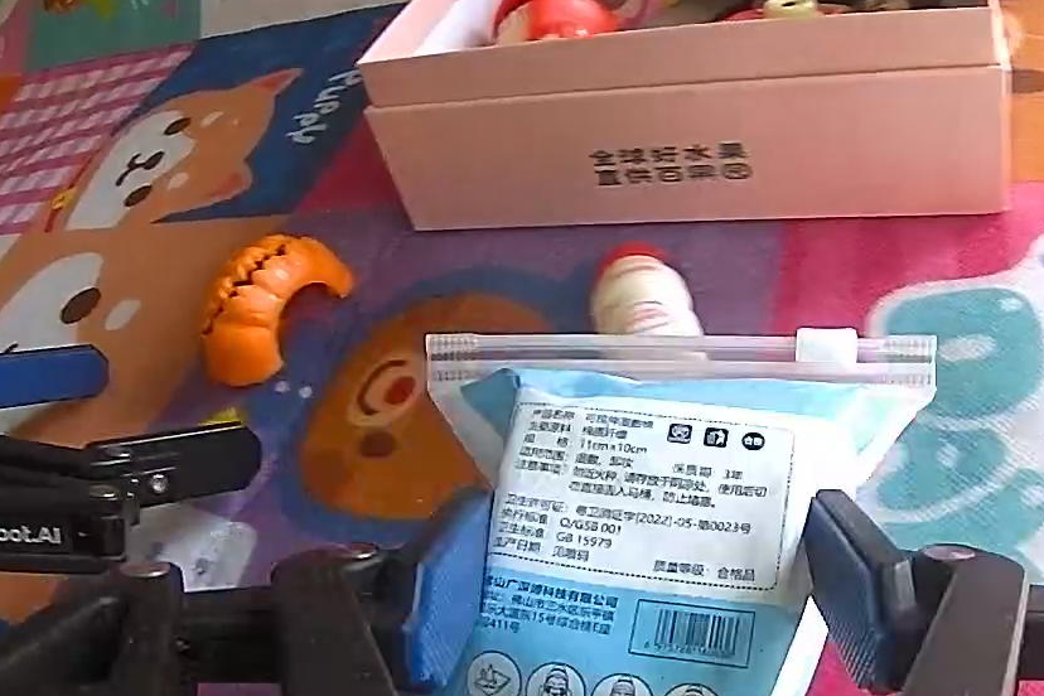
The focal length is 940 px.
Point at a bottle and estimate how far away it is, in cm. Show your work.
Pixel: (637, 294)
Edge pixels: (593, 289), (689, 291)
Apparent size = √((689 − 593)² + (291 − 289)²) = 96 px
Real size ≈ 2.6 cm
Distance = focal length × real size / apparent size = 940 × 2.6 / 96 = 25.5 cm
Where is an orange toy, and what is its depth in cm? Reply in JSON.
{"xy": [245, 305], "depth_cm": 27.7}
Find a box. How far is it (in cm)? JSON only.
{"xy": [855, 112], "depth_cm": 25.5}
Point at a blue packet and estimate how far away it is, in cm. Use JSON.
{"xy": [651, 631], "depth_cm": 11.4}
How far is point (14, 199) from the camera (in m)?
0.455
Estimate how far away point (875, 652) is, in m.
0.093
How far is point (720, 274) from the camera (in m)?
0.279
